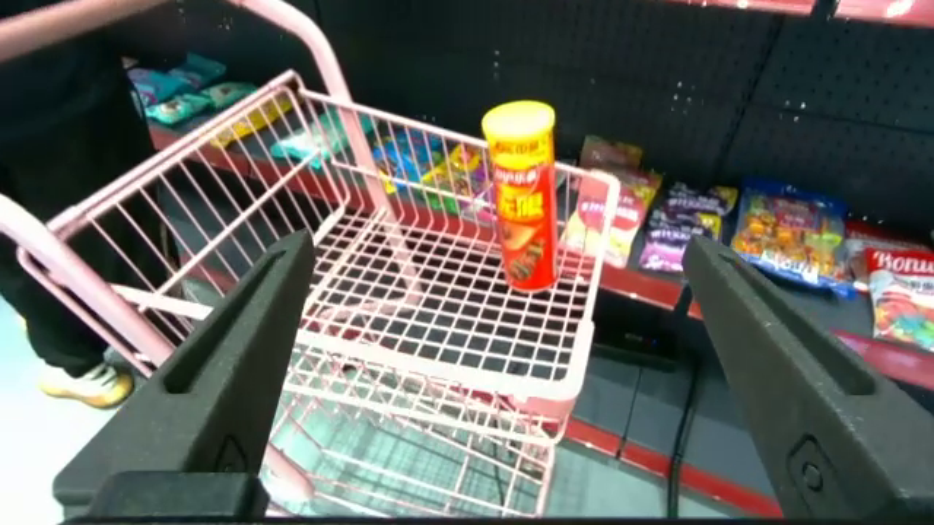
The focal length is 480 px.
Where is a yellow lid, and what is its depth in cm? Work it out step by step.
Position in the image: (520, 118)
Opposite edges: (482, 126), (553, 112)
Size in the image = √((553 - 482)² + (126 - 112)²) = 72 px
True size ≈ 6.9 cm
Distance = focal length · true size / size in the image = 480 · 6.9 / 72 = 46.0 cm
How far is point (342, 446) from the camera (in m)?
1.06
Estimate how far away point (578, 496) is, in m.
0.99
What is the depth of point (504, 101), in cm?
95.5
